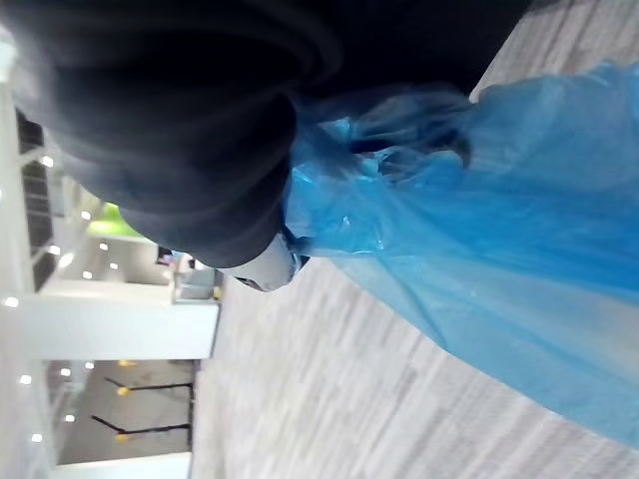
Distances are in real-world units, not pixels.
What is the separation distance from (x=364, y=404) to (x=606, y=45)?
1184 millimetres

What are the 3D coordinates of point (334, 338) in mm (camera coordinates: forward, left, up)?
(1410, -112, -413)

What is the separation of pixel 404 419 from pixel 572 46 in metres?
1.034

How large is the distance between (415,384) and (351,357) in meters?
0.367

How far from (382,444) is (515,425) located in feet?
1.727

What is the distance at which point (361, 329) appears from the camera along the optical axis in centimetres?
120.9

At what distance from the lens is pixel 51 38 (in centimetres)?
12.3

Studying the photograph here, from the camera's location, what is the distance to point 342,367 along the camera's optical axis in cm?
132.3

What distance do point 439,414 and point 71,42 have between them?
100.6 cm

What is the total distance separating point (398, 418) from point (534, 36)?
108.7 centimetres

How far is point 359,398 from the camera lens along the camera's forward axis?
3.875 feet

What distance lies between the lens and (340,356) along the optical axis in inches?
52.79

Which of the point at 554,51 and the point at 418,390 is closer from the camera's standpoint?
the point at 554,51

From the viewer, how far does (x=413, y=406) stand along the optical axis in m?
0.923

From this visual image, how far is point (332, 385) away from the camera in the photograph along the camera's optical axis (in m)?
1.391

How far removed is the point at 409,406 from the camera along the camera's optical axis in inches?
36.99

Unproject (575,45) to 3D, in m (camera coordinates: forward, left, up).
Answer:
(0.577, -0.519, 0.403)

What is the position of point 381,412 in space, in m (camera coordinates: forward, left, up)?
(1.050, -0.247, -0.565)

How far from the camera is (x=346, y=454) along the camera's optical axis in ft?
4.022
